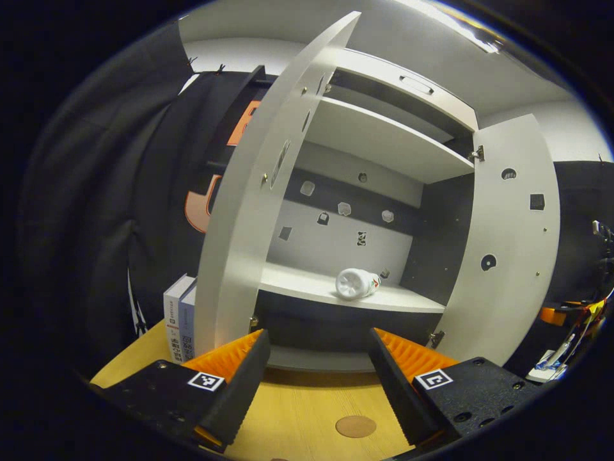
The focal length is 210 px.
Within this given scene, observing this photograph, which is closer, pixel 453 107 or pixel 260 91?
pixel 453 107

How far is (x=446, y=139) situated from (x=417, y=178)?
21.7cm

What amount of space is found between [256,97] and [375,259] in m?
0.996

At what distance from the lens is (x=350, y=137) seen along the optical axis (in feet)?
1.702

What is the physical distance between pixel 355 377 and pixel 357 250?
19.69 inches

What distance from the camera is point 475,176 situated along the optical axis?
40.6 centimetres

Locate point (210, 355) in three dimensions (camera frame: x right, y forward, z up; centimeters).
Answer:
(-6.1, 9.2, -8.5)

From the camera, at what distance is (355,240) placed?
0.710 meters

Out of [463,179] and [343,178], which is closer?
[463,179]

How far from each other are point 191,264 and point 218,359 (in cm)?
78.7

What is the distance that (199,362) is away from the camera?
8.2 cm

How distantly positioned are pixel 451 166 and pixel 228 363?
681 millimetres

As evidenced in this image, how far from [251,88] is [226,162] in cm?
50.0

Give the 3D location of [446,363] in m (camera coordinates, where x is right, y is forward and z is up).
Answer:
(0.078, 0.071, -0.087)

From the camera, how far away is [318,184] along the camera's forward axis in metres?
0.686

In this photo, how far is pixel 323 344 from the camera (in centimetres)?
47.0

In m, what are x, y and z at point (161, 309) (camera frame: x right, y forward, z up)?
(-0.688, 0.709, -0.410)

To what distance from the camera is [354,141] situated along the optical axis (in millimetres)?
538

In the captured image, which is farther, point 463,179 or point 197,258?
point 197,258

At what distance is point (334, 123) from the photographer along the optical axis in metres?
0.458

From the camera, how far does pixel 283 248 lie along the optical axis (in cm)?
67.6
